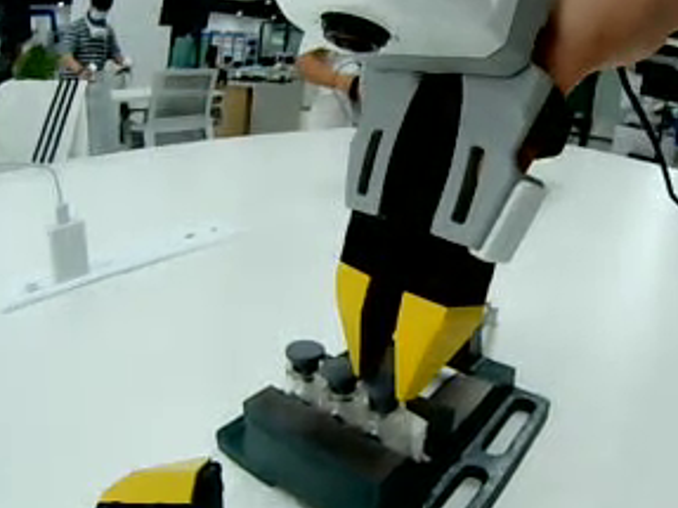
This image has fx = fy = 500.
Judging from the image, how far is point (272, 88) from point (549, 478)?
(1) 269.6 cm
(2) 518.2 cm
2
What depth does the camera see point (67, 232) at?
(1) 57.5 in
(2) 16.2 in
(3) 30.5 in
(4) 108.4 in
2
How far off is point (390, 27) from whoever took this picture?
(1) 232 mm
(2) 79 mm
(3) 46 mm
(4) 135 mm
4
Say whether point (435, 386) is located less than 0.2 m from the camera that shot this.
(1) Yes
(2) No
2
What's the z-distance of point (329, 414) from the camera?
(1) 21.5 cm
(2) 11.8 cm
1
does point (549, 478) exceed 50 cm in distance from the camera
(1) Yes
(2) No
2
